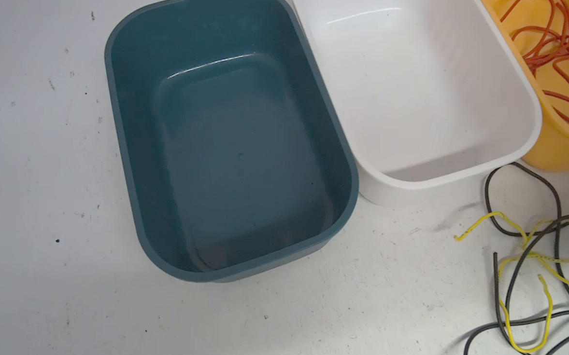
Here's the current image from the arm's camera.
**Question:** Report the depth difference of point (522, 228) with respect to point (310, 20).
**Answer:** -95mm

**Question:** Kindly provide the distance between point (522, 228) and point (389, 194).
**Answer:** 141mm

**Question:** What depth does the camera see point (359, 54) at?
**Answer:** 384mm

